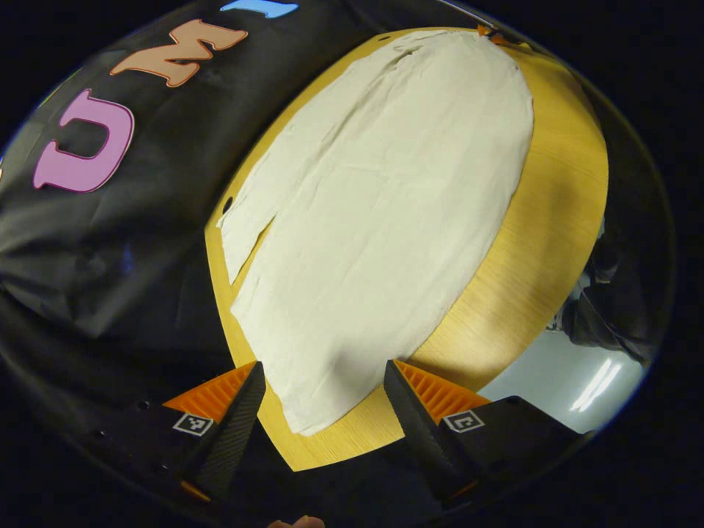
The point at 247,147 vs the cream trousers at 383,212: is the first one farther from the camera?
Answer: yes
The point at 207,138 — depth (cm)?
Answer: Roughly 44.8 centimetres.
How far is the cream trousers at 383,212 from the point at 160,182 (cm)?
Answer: I get 59.6 centimetres.
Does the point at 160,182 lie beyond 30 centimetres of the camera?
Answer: yes
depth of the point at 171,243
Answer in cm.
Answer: I'd say 52.8 centimetres.
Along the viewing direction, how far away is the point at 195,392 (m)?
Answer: Around 0.080 metres.
